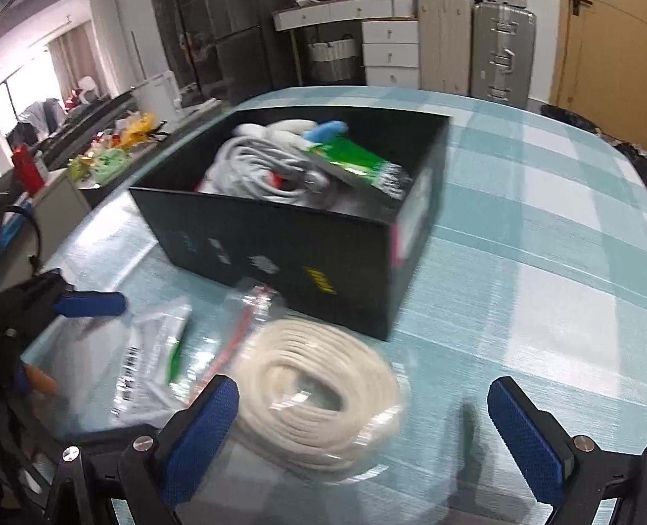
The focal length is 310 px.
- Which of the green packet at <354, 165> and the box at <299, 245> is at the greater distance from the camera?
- The green packet.
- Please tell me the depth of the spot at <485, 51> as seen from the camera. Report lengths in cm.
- ~117.8 cm.
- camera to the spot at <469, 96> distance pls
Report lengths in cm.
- ~144.6 cm.
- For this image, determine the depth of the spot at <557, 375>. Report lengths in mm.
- ~111 mm.
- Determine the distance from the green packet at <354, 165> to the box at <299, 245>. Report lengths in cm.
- ~5.8 cm.
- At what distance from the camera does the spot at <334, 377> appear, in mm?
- ~120 mm.
